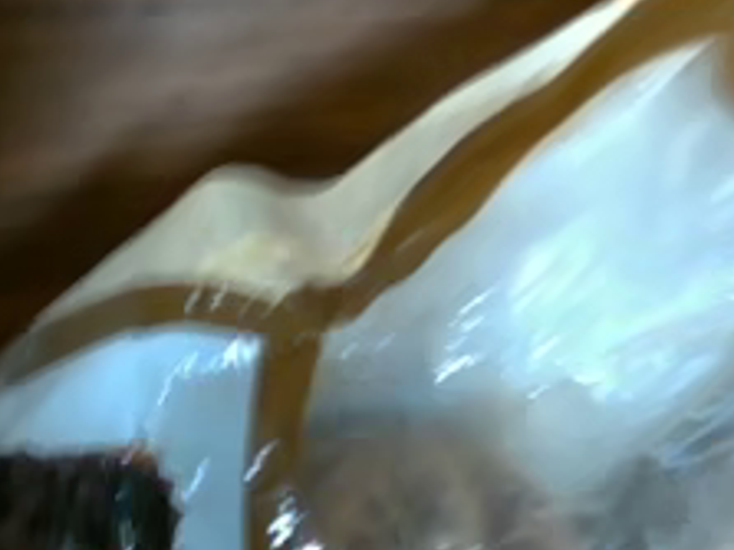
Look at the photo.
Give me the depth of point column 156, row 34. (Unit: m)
About 0.098 metres
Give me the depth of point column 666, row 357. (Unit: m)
About 0.125 metres
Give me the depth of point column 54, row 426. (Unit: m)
About 0.096 metres
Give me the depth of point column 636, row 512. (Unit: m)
About 0.128 metres
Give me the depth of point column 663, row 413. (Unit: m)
About 0.127 metres
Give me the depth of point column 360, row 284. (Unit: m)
About 0.108 metres
